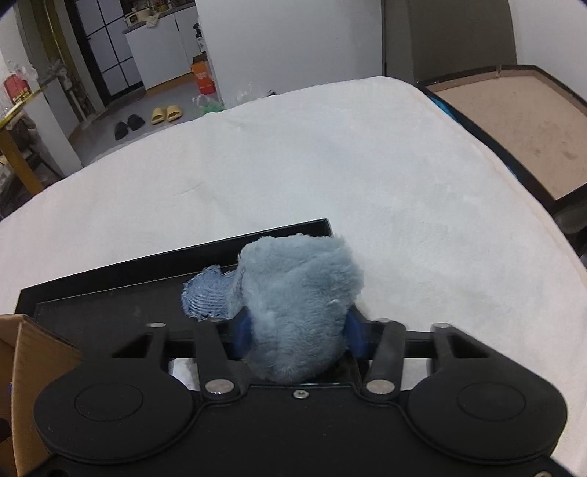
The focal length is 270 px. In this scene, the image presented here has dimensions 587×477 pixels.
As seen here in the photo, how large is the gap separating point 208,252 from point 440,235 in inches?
8.11

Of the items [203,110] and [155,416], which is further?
[203,110]

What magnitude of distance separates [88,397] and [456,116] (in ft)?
1.602

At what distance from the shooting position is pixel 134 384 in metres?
0.051

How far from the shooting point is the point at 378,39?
112.9 cm

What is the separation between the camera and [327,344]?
0.380 ft

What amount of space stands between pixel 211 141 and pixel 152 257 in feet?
0.805

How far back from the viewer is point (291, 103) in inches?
16.87

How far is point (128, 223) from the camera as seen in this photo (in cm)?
30.4

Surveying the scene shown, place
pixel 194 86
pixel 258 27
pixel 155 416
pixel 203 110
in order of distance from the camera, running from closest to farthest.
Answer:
pixel 155 416, pixel 258 27, pixel 203 110, pixel 194 86

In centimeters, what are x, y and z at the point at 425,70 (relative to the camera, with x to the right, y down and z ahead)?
(26.7, -36.8, 45.2)

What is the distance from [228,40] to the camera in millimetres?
1005

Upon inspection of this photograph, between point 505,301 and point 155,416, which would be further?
point 505,301

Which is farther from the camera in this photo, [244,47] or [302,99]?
[244,47]

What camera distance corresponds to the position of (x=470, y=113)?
1.140 feet

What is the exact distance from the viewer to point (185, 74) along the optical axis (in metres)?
1.987

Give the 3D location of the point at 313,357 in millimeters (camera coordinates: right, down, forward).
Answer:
(6, 51, 115)

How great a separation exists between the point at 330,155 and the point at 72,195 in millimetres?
476

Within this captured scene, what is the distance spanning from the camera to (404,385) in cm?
15.5

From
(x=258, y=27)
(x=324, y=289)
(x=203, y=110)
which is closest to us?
(x=324, y=289)

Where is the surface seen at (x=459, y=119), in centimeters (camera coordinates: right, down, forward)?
(25.0, -19.4, 34.3)

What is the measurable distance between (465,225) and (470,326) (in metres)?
0.103

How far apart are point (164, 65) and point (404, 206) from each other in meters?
2.588
